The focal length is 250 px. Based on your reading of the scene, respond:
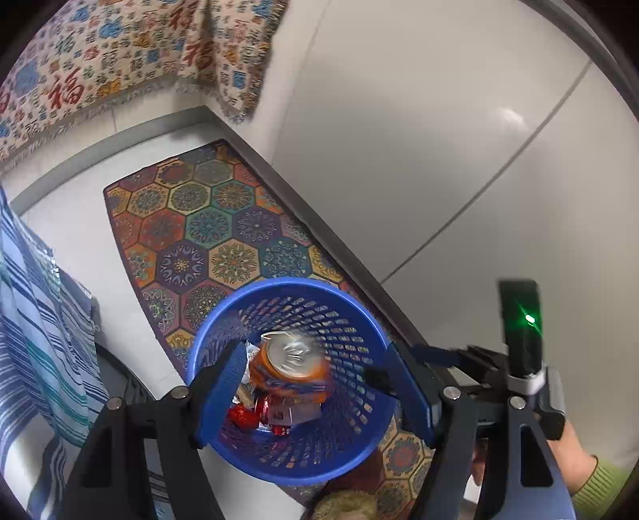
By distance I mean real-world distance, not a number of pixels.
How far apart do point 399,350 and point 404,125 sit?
0.366 metres

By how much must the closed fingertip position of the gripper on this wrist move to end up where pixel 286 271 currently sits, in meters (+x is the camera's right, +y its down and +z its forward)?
(-0.073, -0.044, 0.477)

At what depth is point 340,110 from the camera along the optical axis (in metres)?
0.383

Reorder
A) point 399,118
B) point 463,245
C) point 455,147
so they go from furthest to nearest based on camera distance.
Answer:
point 463,245 → point 399,118 → point 455,147

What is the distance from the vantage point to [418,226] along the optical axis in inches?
15.99

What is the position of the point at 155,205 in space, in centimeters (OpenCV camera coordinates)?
(-45.2, -19.7, 56.2)

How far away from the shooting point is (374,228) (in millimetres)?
485

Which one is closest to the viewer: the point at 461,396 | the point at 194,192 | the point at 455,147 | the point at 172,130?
the point at 461,396

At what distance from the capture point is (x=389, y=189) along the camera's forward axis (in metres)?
0.412

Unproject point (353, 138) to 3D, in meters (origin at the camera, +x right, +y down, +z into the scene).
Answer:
(0.069, -0.255, 0.402)

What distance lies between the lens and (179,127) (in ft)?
2.304

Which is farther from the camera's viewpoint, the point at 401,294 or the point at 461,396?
the point at 401,294

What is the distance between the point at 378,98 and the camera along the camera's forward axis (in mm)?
321

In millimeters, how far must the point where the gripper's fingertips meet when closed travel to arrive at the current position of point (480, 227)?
337

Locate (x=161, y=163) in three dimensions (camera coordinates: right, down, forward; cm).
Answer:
(-51.2, -37.1, 62.9)

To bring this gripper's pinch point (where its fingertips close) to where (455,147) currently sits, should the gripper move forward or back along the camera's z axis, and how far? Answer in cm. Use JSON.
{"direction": "forward", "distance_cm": 15.3}

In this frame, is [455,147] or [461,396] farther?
[455,147]

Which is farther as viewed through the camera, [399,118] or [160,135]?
[160,135]

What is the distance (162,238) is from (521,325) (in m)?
0.676

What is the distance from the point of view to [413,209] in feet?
1.302

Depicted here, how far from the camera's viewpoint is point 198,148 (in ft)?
2.311

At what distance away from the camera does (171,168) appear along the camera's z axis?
2.076ft

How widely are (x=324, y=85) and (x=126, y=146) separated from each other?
0.733 meters

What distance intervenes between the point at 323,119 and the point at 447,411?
0.506m

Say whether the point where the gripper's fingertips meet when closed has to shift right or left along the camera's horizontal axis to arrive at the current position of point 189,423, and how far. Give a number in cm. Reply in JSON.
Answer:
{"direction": "left", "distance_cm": 3.9}

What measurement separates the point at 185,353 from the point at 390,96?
2.014 feet

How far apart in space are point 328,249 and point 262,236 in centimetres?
17.9
